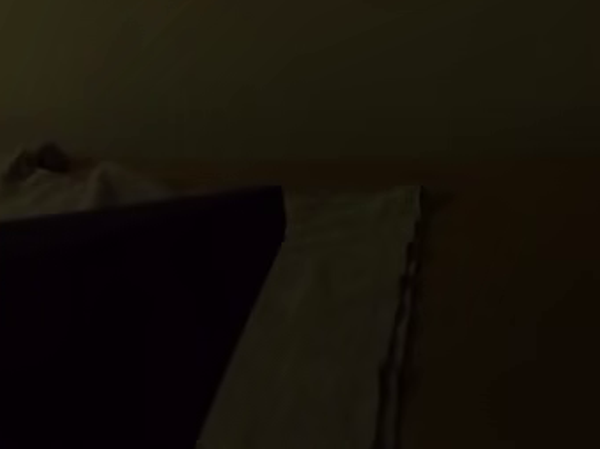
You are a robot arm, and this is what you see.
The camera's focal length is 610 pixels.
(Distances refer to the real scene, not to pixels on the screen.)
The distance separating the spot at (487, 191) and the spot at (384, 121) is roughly 16 centimeters.
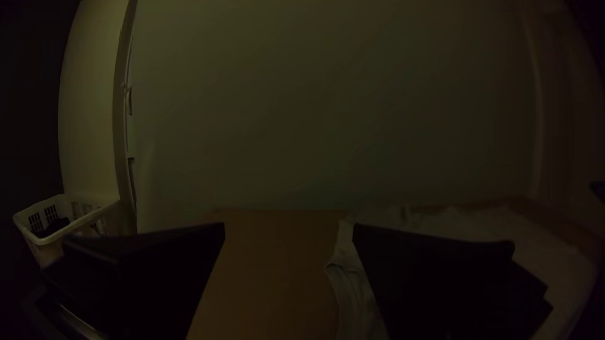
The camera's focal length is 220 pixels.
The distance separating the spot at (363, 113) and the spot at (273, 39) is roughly 32 centimeters.
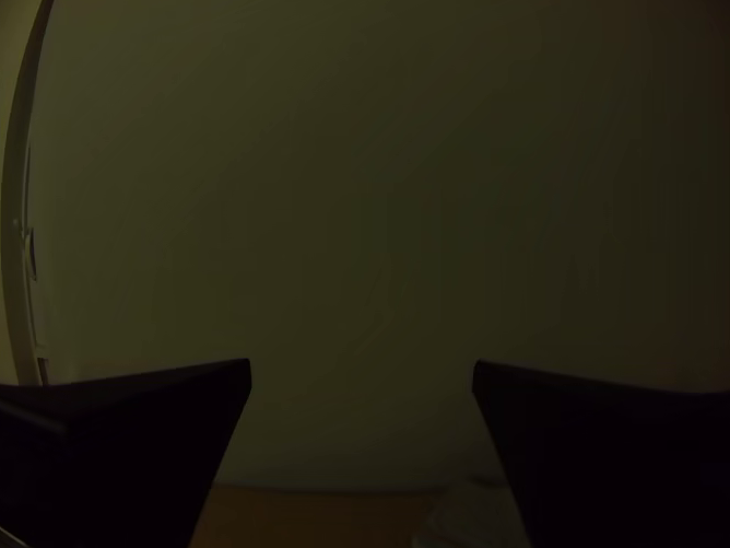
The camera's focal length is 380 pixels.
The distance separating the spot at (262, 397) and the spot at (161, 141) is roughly 40 centimeters.
